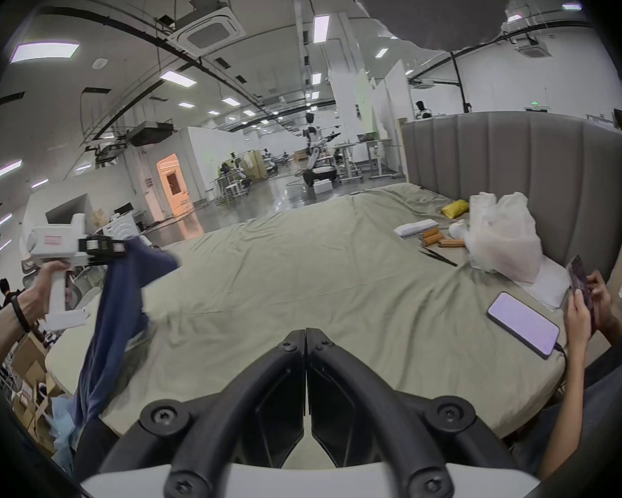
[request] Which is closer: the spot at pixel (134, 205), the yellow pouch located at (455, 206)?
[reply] I'd say the yellow pouch located at (455, 206).
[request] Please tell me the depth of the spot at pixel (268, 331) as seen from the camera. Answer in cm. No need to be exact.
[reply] I'd say 39 centimeters.
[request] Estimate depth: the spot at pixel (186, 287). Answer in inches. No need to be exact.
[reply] The spot at pixel (186, 287) sits about 24 inches away.
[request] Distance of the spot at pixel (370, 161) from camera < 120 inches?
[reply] no
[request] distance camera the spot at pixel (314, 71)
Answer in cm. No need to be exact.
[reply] Maybe 510 centimeters.
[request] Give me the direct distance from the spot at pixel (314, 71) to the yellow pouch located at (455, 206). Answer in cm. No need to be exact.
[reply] The distance is about 736 centimeters.
